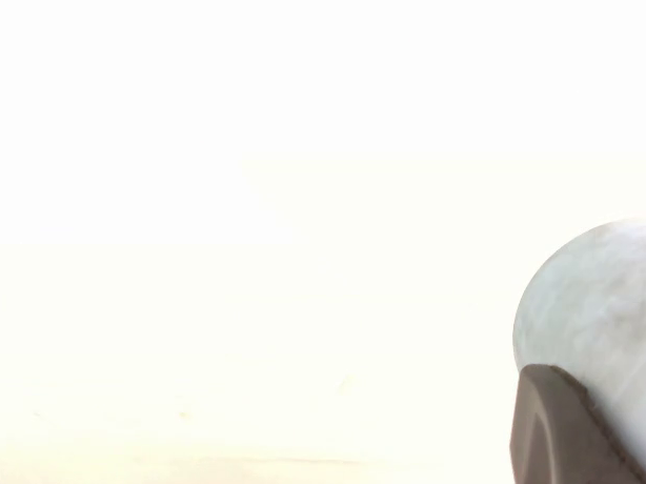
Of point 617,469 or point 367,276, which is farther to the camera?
point 367,276

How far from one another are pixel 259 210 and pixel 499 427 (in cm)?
33.9

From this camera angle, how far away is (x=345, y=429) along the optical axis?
1.986 ft

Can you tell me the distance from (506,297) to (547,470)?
0.499 metres

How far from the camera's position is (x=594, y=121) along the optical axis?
51.8 centimetres

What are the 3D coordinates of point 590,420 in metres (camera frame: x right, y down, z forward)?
(0.038, 0.026, 0.092)

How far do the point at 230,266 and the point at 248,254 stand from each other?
1.8cm

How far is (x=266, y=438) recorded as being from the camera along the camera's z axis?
59.3 centimetres

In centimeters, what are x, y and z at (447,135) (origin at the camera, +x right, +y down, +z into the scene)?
(9.7, -8.3, 49.9)

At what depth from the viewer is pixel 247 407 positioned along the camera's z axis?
0.574 m

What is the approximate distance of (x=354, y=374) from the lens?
57.7cm

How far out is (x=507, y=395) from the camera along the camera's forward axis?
62.2 centimetres

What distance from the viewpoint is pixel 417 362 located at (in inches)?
23.09

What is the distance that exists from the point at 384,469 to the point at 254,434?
144 millimetres

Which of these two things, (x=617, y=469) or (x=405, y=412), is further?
(x=405, y=412)

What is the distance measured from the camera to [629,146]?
0.535 metres

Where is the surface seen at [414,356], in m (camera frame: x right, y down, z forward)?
(0.083, 0.105, 0.583)

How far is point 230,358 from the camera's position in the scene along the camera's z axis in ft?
1.785

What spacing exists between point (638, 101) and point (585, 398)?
1.601 ft

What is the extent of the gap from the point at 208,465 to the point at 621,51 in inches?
19.55
